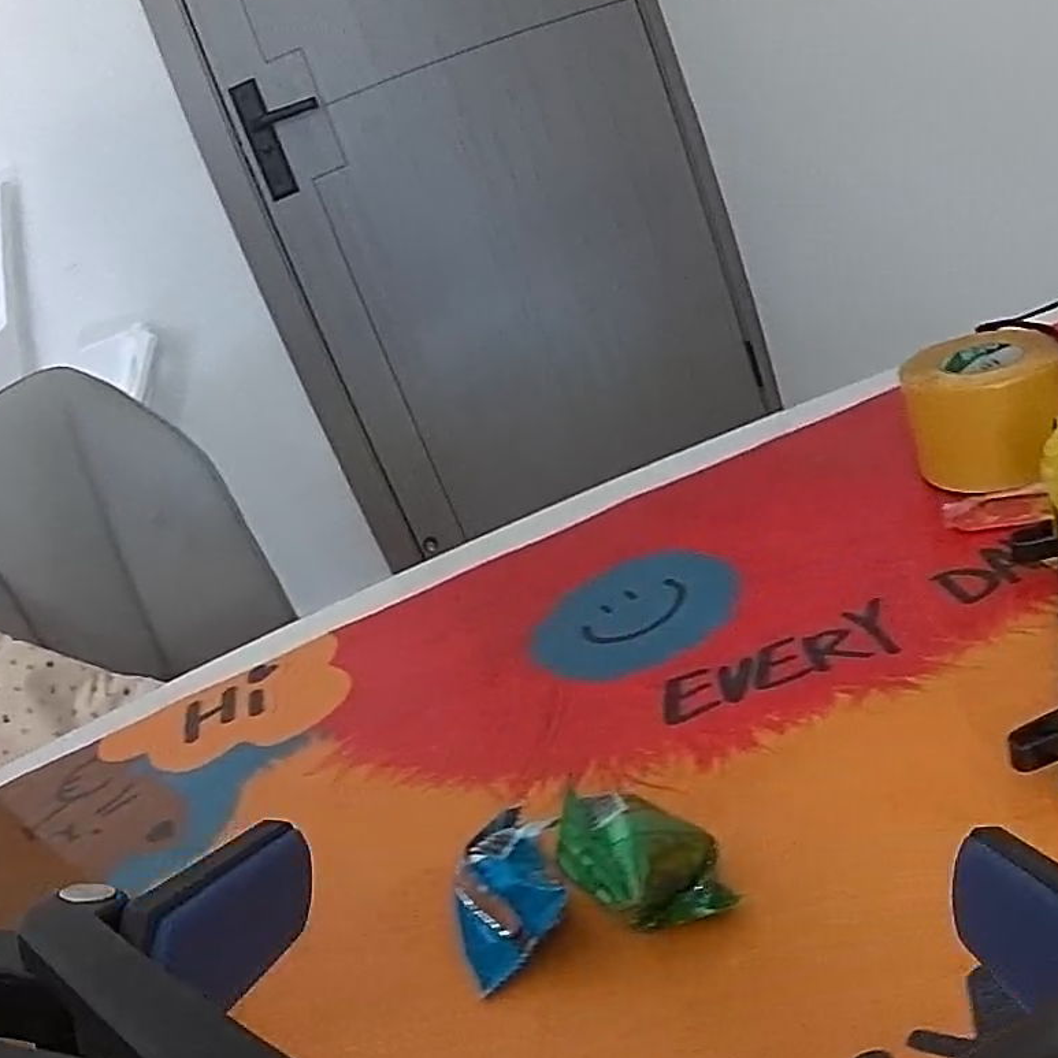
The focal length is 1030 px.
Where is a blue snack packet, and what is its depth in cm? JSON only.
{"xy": [507, 897], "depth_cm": 29.0}
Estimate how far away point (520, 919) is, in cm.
28.6
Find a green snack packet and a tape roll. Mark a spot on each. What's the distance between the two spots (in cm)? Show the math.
Green snack packet: at (638, 862), depth ≈ 26.7 cm
Tape roll: at (987, 411), depth ≈ 40.9 cm
Difference in the image plane ≈ 21.0 cm
Depth difference = 40.9 - 26.7 = 14.2 cm
Distance = sqrt(difference in the image plane^2 + depth difference^2) = sqrt(21.0^2 + 14.2^2) = 25.4 cm
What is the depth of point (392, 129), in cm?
167.8
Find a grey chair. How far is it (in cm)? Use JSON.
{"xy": [34, 534], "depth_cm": 87.6}
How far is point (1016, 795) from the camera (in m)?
0.288
